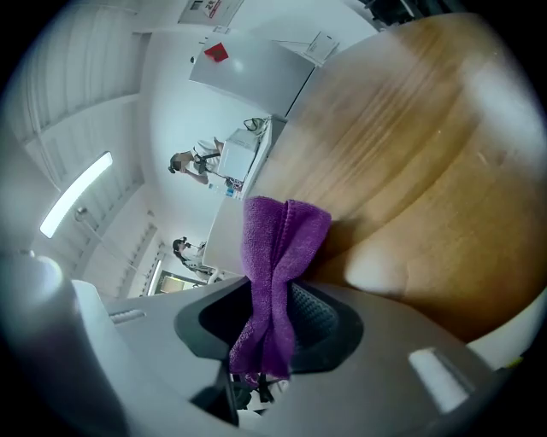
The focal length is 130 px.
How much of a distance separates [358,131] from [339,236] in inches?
4.51

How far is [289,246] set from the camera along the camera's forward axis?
0.332 ft

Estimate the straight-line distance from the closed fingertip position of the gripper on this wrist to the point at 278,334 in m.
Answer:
0.052

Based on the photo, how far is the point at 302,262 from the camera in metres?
0.097

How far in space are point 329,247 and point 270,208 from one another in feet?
0.213

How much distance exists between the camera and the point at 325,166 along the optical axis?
152mm

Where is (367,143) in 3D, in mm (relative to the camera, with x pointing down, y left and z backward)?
(-69, -90, -97)

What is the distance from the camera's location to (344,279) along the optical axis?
86 mm

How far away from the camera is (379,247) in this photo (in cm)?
7.0

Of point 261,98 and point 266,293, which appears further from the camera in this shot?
point 261,98

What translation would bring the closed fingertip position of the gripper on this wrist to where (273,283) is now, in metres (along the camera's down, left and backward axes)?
(0.000, -0.007, 0.012)

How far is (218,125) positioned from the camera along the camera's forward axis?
1493 millimetres

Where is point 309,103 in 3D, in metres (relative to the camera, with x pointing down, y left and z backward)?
(-0.310, -0.102, -0.280)

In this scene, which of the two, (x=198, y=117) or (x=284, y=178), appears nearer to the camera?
(x=284, y=178)

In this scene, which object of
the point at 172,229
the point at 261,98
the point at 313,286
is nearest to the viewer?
the point at 313,286

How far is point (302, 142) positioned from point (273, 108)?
951 millimetres

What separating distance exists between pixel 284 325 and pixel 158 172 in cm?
310.8

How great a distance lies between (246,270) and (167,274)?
577.4 centimetres

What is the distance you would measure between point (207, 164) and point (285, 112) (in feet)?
3.463

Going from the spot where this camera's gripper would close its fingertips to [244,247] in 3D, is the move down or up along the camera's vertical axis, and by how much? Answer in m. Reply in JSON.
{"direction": "up", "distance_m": 0.028}

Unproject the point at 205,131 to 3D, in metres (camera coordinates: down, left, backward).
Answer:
(-1.239, 0.973, -1.543)

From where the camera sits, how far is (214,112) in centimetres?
136.0

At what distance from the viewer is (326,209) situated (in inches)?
5.09

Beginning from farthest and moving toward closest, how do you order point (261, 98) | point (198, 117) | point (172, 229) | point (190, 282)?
1. point (190, 282)
2. point (172, 229)
3. point (198, 117)
4. point (261, 98)

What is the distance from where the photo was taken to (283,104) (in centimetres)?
84.2

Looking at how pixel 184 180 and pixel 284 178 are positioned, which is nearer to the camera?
pixel 284 178

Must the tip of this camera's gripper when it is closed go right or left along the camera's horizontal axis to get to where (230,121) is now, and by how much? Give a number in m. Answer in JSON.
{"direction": "left", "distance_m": 0.564}
